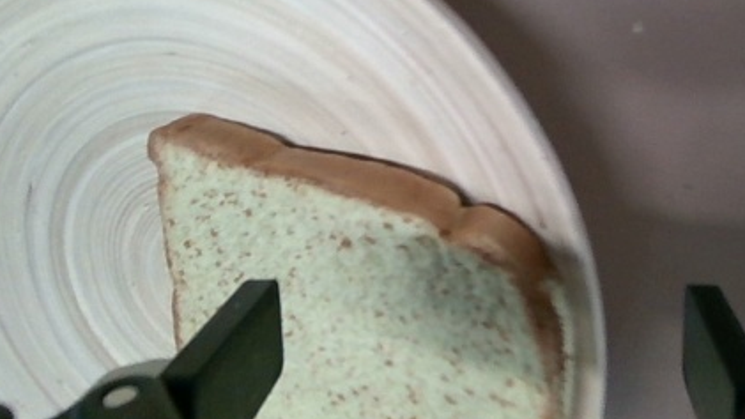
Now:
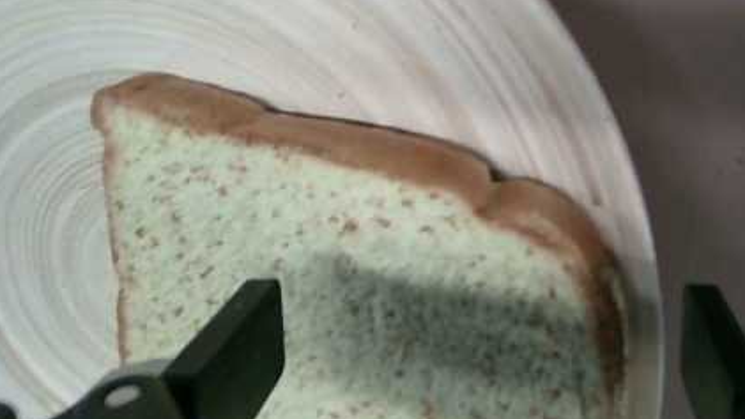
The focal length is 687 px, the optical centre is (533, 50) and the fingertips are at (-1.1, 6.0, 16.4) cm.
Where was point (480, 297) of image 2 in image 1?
[446, 302]
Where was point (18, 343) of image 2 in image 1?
[100, 332]
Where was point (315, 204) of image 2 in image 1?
[319, 224]
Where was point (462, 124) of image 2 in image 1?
[438, 158]
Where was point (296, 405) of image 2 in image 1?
[311, 387]
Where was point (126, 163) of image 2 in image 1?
[175, 189]
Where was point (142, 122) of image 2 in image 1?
[186, 157]
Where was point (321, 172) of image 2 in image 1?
[322, 199]
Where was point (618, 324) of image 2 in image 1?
[557, 327]
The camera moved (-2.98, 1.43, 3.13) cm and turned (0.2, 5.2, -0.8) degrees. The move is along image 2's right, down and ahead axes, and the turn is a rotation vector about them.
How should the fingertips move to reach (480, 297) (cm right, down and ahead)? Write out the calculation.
Match in image 1: (446, 302)
Lens distortion: small
Without the rotation = (446, 302) rotated by (-0.2, -5.2, 0.8) degrees = (378, 307)
Shift in x = 378 − 480 = -102 px
Pixels from centre = 378 − 533 = -155 px
Depth = (focal length × move right − pixels from centre × move ahead) ÷ shift = (687 × (-2.98) − (-155) × 3.13) ÷ (-102) = (-2047.26 − (-485.15)) ÷ (-102) = -1562.11 ÷ (-102) = 15.3 cm
Right of the camera = (x − centre x) × depth ÷ focal length = (480 − 533) × 15.3 ÷ 687 = -1.2 cm
Down from the camera = (y − centre y) × depth ÷ focal length = (297 − 50) × 15.3 ÷ 687 = 5.5 cm
Offset = (right, down, depth) − fingertips = (-1.2, 5.5, 15.3) − (-1.1, 6.0, 16.4) = (-0.1, -0.5, -1.1) cm
If I closed now, would that point be between the fingertips? yes
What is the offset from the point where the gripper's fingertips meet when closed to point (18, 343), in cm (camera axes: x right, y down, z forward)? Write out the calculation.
Match in image 1: (100, 332)
Lens distortion: small, but the shift is too small to rely on once the turn is undone
Estimated depth ≈ 21.7 cm
Right of the camera ≈ -16.5 cm
Down from the camera ≈ 9.4 cm
Offset = (right, down, depth) − fingertips = (-16.5, 9.4, 21.7) − (-1.1, 6.0, 16.4) = (-15.4, 3.4, 5.3) cm
If I closed now, would that point be between the fingertips? no
